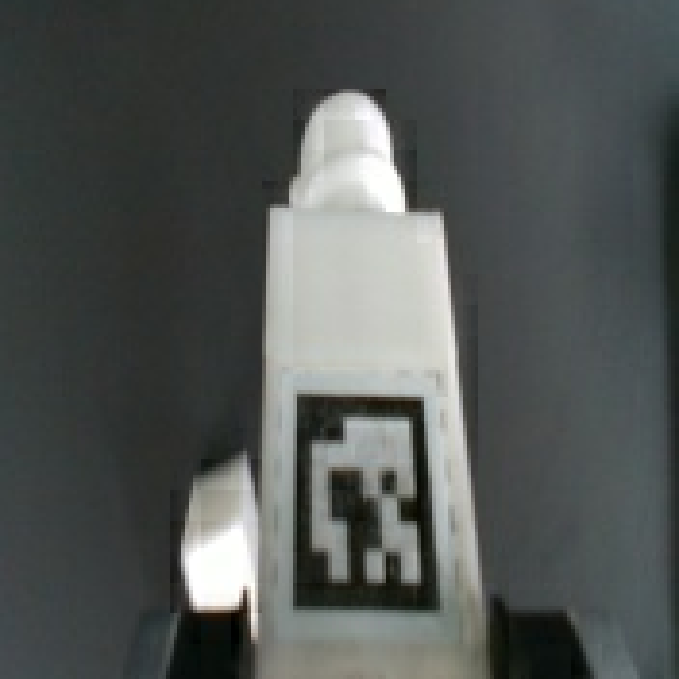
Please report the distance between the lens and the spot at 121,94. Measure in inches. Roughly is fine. 8 in.
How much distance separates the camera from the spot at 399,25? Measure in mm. 206 mm.
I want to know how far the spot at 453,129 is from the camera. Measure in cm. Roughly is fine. 21 cm.
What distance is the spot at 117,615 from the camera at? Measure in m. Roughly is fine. 0.24 m.
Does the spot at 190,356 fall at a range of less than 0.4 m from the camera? Yes.
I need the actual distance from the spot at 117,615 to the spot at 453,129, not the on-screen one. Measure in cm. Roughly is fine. 17 cm.
